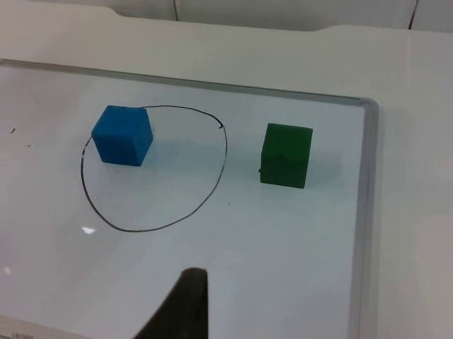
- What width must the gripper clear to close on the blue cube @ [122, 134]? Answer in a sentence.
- The blue cube @ [122, 134] measures 7.4 centimeters across.
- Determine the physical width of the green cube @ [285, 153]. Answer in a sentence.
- The green cube @ [285, 153] has a width of 4.8 centimeters.
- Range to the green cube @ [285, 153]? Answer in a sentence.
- Along the camera's viewing axis, the green cube @ [285, 153] is 44.5 centimeters out.
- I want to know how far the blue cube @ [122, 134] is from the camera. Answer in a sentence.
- The picture puts the blue cube @ [122, 134] at a depth of 47.4 centimeters.
